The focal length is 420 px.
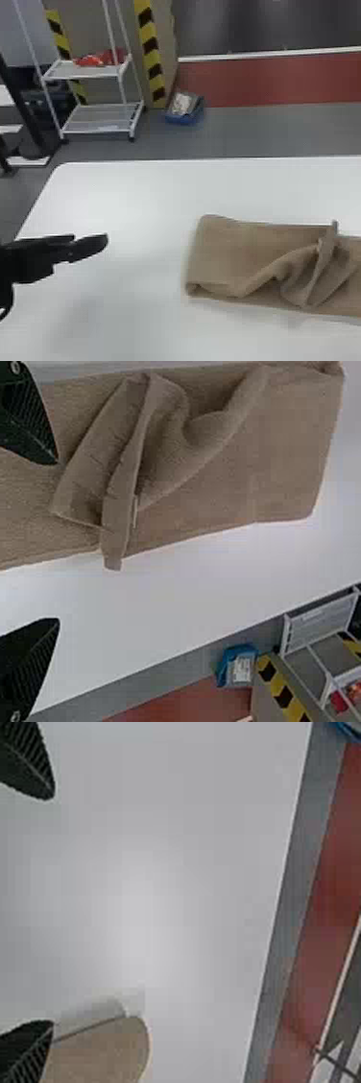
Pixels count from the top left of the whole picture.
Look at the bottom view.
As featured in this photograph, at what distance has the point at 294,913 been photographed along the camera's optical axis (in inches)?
89.83

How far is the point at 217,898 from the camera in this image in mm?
430

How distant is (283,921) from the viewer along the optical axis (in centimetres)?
222.7

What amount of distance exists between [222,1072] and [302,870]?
1706 millimetres

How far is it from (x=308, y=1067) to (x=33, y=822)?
382.5 centimetres

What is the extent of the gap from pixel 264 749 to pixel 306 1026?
10.165 feet

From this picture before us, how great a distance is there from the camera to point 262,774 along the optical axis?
0.402m

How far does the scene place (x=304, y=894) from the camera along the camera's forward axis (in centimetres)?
225.8

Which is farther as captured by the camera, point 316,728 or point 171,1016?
point 316,728

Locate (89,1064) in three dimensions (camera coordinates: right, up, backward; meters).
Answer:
(-0.075, -0.135, -0.350)

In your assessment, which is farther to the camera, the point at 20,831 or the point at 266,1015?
the point at 266,1015

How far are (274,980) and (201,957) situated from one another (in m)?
2.091

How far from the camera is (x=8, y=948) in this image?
298 millimetres

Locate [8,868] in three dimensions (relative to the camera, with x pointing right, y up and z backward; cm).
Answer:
(-10.9, 2.2, -27.6)

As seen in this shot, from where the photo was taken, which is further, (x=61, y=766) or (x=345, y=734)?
(x=345, y=734)

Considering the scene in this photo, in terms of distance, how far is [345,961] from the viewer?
3113 mm

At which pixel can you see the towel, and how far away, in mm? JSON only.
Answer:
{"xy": [94, 1074], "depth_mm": 357}

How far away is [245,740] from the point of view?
0.369 m
